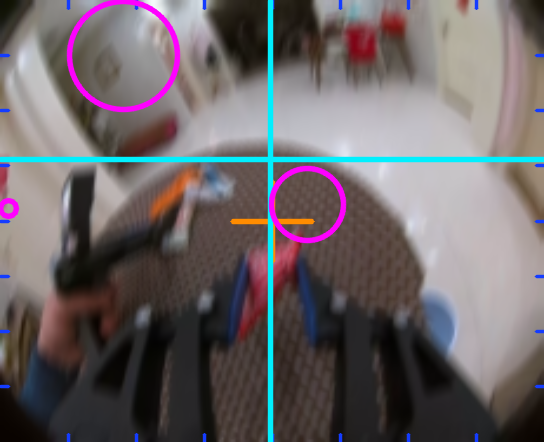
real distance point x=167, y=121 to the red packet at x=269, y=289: 3.26 metres
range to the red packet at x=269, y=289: 0.10 metres
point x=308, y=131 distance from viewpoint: 1.72 metres
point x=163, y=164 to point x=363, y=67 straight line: 3.20 metres
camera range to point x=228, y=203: 0.26 metres
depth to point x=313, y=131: 1.70 metres
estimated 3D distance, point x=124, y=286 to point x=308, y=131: 1.76 metres
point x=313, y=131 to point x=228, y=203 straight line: 1.64 metres
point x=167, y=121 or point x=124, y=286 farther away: point x=167, y=121
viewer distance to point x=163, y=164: 2.29 metres
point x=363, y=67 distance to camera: 2.49 metres
